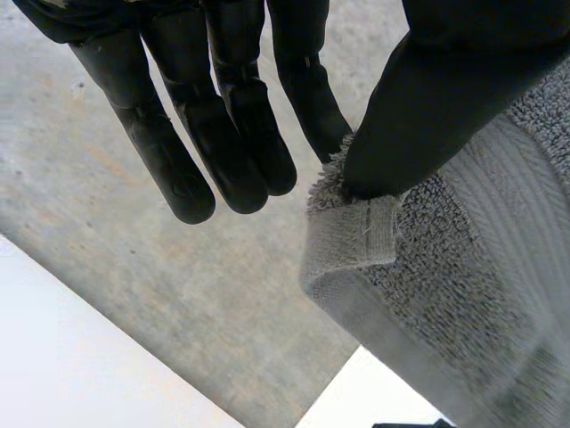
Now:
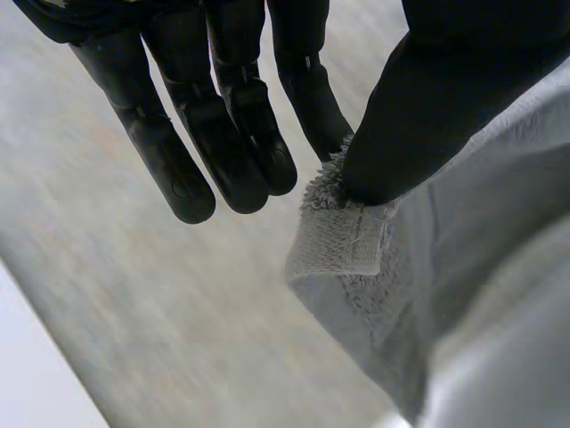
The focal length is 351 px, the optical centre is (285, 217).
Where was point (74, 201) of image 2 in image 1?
[107, 225]
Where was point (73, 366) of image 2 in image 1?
[142, 347]
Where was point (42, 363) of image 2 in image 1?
[123, 349]
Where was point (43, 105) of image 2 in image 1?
[55, 150]
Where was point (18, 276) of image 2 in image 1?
[78, 293]
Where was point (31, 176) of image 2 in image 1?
[64, 212]
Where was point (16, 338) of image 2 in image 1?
[99, 337]
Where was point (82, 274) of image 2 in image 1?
[130, 279]
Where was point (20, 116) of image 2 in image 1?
[37, 162]
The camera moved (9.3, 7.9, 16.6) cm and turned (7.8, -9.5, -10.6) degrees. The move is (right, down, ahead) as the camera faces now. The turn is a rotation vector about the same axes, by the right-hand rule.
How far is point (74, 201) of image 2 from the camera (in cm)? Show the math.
Same point in image 1: (107, 225)
Lens distortion: small
With the camera's turn undone = (107, 225) rotated by (-7.8, 9.5, 10.6) degrees = (171, 245)
Shift in x = 171 − 74 = 97 px
Pixels from centre = 171 − 285 = -114 px
Depth = (focal length × move right − pixels from centre × move ahead) ÷ shift = (351 × 9.3 − (-114) × 16.6) ÷ 97 = (3264.3 − (-1892.4)) ÷ 97 = 5156.7 ÷ 97 = 53.2 cm
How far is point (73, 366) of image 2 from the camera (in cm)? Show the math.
Same point in image 1: (142, 347)
Lens distortion: small
With the camera's turn undone = (142, 347) rotated by (-7.8, 9.5, 10.6) degrees = (175, 371)
Shift in x = 175 − 73 = 102 px
Pixels from centre = 175 − 285 = -110 px
Depth = (focal length × move right − pixels from centre × move ahead) ÷ shift = (351 × 9.3 − (-110) × 16.6) ÷ 102 = (3264.3 − (-1826)) ÷ 102 = 5090.3 ÷ 102 = 49.9 cm
